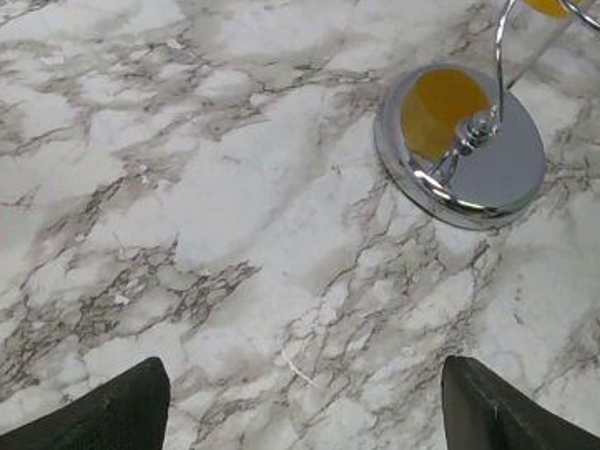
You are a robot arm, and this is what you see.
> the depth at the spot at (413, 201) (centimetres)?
50.0
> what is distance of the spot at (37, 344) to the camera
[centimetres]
37.7
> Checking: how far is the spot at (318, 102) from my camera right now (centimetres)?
51.7
